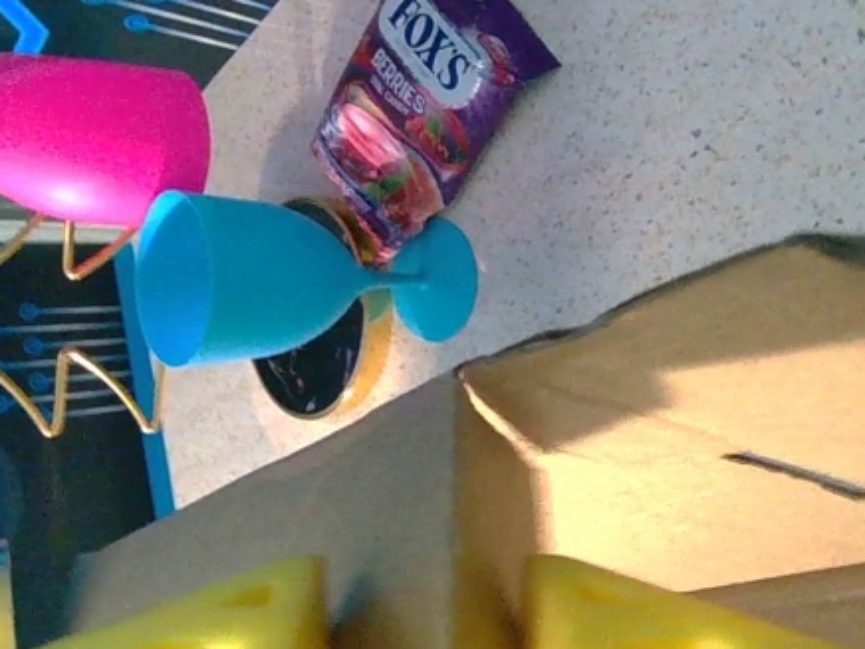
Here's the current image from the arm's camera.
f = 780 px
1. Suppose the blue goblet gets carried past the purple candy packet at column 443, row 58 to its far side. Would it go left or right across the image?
right
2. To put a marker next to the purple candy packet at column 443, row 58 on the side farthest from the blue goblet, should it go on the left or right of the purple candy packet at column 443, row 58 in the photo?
right
